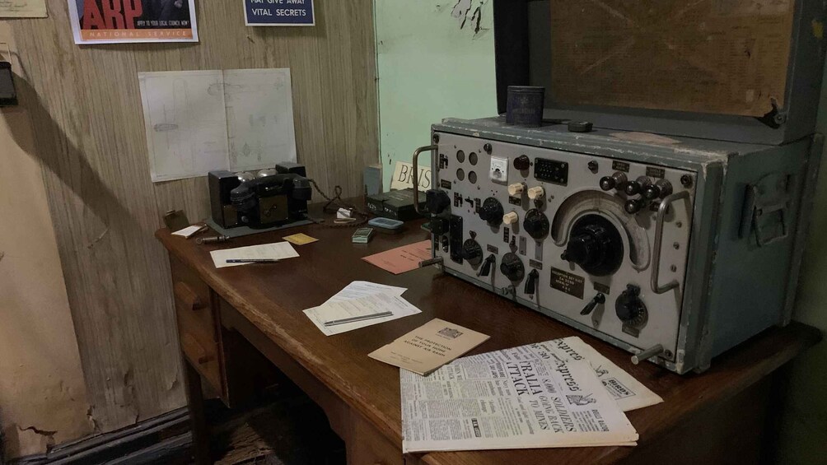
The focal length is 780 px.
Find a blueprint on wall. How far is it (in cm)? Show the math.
Position in the image: (216, 122)
Opposite edges: (145, 125), (292, 114)
Apparent span = √((292 − 145)² + (125 − 114)²) = 147 px
True span ≈ 42.9 cm
Depth = focal length × true span ÷ apparent span = 780 × 42.9 ÷ 147 = 227.6 cm
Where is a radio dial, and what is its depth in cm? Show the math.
Position in the image: (595, 245)
Opposite edges: (579, 220), (611, 272)
Apparent span = √((611 − 579)² + (272 − 220)²) = 61 px
True span ≈ 10.7 cm
Depth = focal length × true span ÷ apparent span = 780 × 10.7 ÷ 61 = 136.8 cm
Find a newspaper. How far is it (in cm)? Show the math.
Position in the image: (510, 406)
Opposite edges: (403, 405), (619, 408)
Apparent span = √((619 − 403)² + (408 − 405)²) = 216 px
True span ≈ 33.9 cm
Depth = focal length × true span ÷ apparent span = 780 × 33.9 ÷ 216 = 122.4 cm
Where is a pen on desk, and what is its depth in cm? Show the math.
Position in the image: (358, 318)
Opposite edges: (324, 323), (393, 312)
Apparent span = √((393 − 324)² + (323 − 312)²) = 70 px
True span ≈ 13.5 cm
Depth = focal length × true span ÷ apparent span = 780 × 13.5 ÷ 70 = 150.4 cm
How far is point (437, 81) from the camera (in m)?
2.246
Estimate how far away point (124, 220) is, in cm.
219.1
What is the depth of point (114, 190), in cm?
215.3
